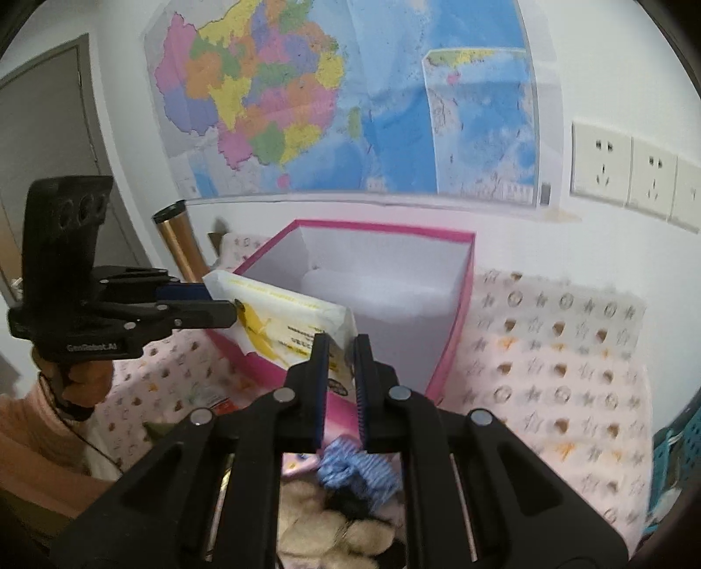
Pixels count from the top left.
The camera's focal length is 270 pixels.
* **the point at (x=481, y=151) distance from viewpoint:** 26.0 centimeters
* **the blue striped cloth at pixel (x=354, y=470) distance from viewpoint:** 19.8 centimeters
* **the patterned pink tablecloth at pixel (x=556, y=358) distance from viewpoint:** 24.4 centimeters
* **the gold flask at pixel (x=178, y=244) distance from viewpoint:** 50.1 centimeters
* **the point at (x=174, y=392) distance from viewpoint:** 32.2 centimeters
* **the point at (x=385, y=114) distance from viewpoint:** 29.5 centimeters
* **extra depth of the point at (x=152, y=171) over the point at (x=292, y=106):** 42.9 centimeters
